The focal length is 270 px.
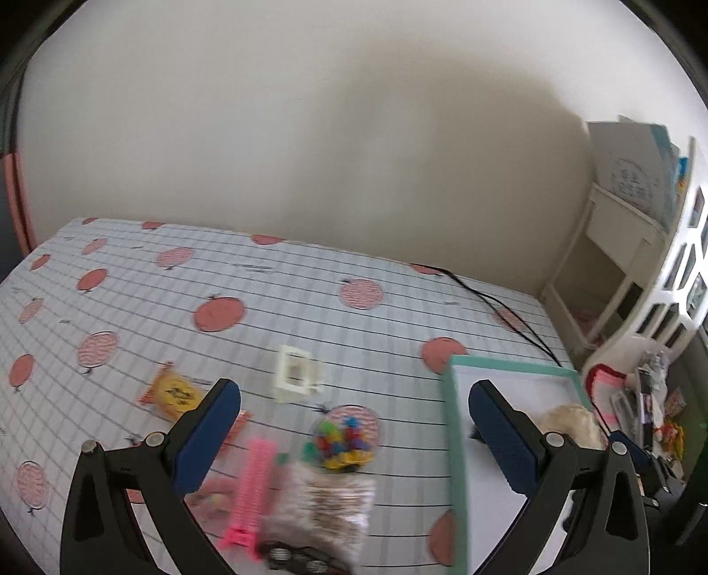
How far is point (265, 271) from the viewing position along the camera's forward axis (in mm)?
398

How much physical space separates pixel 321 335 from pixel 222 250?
0.824 feet

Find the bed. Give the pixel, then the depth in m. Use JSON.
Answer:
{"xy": [266, 310], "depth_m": 0.336}

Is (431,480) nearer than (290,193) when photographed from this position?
Yes

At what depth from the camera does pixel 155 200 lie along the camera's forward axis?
520 millimetres

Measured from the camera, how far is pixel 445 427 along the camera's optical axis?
25.0cm

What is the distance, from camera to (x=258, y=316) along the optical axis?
0.327m

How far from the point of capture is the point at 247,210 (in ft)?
1.744

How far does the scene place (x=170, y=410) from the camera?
7.32 inches

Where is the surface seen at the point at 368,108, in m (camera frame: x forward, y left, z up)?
(0.388, -0.028, 0.346)

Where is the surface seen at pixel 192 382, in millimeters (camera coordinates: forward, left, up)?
(237, 165, -81)

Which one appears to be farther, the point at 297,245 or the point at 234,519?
the point at 297,245

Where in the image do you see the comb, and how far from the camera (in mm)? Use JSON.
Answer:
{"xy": [252, 487], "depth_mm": 159}

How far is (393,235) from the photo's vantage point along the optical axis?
540 millimetres

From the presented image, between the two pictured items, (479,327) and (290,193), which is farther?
(290,193)

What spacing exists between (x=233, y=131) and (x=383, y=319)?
1.519ft

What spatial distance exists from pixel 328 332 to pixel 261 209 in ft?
1.150

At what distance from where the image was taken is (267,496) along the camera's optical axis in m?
0.161

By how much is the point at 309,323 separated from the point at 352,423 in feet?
0.510
